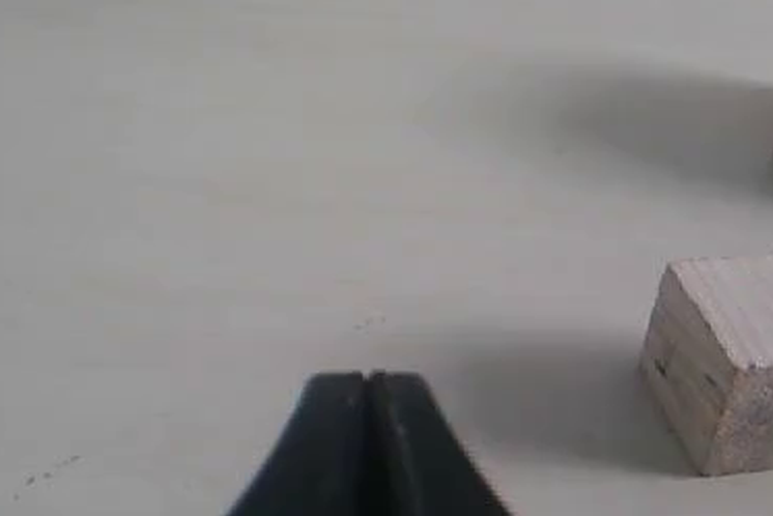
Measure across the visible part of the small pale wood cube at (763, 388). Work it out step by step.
Real size ~ 6.6 cm
Opposite edges: (754, 257), (769, 466)
Size in the image = sqrt((769 - 754)**2 + (466 - 257)**2) = 210 px
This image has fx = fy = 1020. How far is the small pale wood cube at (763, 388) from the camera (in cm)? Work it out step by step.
Depth = focal length * real size / size in the image = 1020 * 6.6 / 210 = 32.1 cm
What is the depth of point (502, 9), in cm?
59.9
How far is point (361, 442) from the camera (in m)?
0.10
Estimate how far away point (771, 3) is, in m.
0.61
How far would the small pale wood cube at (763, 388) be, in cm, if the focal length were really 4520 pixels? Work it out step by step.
Depth = focal length * real size / size in the image = 4520 * 6.6 / 210 = 142.1 cm
